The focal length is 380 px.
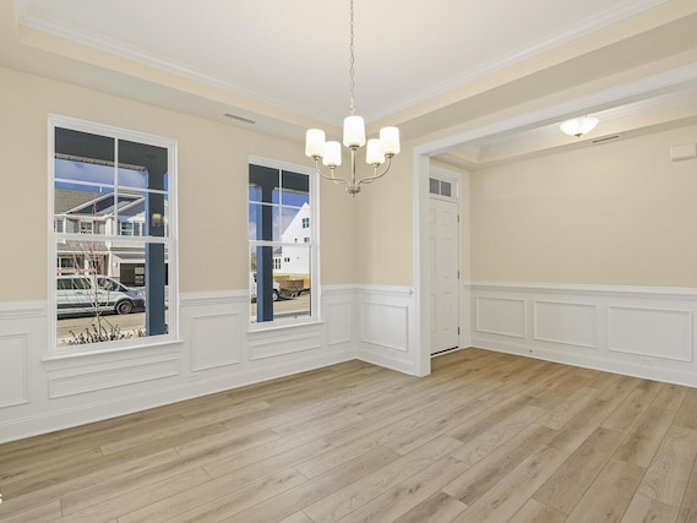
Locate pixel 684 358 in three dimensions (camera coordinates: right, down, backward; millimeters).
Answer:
(3619, 1043, -4000)

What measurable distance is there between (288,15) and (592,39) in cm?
214

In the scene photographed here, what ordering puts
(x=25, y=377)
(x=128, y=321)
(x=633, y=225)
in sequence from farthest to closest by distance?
(x=633, y=225), (x=128, y=321), (x=25, y=377)

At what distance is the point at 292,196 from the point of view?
465 centimetres

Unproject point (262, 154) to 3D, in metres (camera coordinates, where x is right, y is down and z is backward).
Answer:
(-0.98, -1.22, -4.31)

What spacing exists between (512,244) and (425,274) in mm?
1849

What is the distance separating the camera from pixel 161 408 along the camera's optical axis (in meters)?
3.50

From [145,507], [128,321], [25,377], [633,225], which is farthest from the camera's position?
[633,225]

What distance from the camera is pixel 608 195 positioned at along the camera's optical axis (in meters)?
4.55

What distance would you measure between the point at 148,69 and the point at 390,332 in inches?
146

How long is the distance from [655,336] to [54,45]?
6.22 metres

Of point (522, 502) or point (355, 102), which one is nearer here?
point (522, 502)

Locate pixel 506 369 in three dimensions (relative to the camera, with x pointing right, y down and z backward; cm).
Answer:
(197, 135, -466)

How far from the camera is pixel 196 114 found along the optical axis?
3767mm

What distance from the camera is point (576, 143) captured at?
462 cm

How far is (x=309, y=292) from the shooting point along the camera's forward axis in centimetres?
484

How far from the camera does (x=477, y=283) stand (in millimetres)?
5836

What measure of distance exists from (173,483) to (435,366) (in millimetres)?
3297

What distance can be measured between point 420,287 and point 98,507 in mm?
3391

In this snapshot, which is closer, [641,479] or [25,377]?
[641,479]

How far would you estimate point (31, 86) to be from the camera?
2981mm

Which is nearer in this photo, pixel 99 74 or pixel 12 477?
pixel 12 477

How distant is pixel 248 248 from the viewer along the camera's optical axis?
13.7ft
